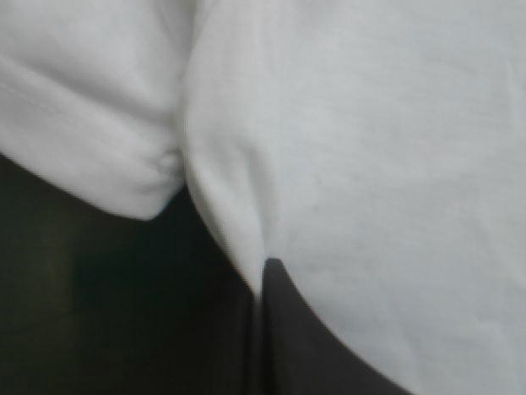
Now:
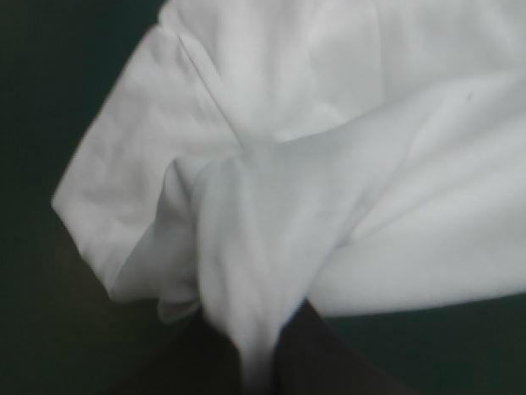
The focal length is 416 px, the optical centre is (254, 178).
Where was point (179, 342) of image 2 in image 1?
on the gripper
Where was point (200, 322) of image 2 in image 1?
on the gripper
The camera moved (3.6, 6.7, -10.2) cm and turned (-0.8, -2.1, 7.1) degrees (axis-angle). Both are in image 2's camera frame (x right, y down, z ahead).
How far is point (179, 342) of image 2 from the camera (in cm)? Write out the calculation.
Match in image 1: it moves with the camera, so can't triangulate
Estimated depth ≈ 7.7 cm
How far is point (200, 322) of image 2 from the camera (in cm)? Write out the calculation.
Match in image 1: it moves with the camera, so can't triangulate
Estimated depth ≈ 8.3 cm
